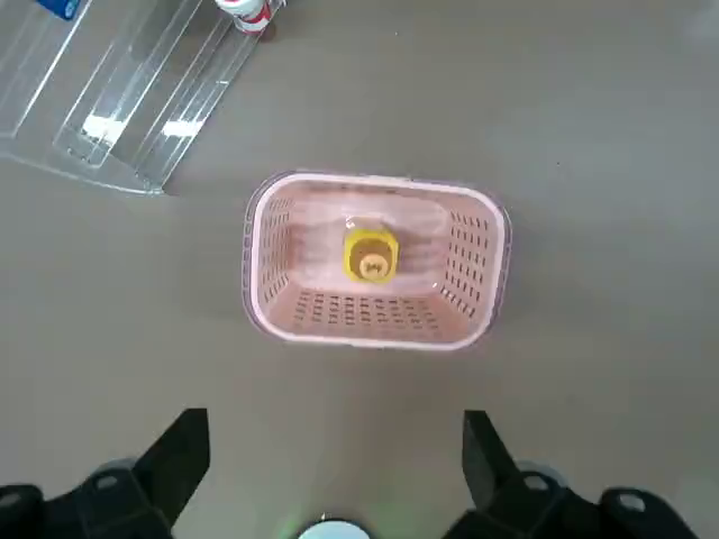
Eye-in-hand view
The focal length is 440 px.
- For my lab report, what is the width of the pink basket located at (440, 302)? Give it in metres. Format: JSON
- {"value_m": 0.198}
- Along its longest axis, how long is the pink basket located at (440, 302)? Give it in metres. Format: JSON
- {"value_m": 0.297}
